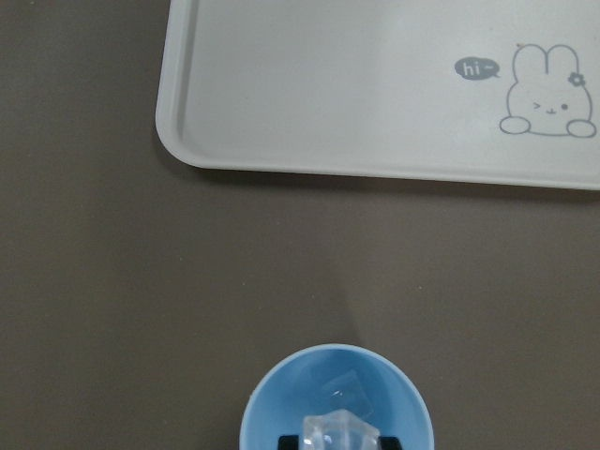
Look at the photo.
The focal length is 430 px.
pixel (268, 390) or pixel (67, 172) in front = pixel (268, 390)
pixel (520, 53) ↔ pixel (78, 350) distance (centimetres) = 34
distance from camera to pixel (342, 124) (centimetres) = 28
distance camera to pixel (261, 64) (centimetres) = 29
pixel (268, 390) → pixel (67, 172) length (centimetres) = 20
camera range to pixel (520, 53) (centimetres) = 28
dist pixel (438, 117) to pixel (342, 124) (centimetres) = 6
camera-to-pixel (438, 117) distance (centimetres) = 28
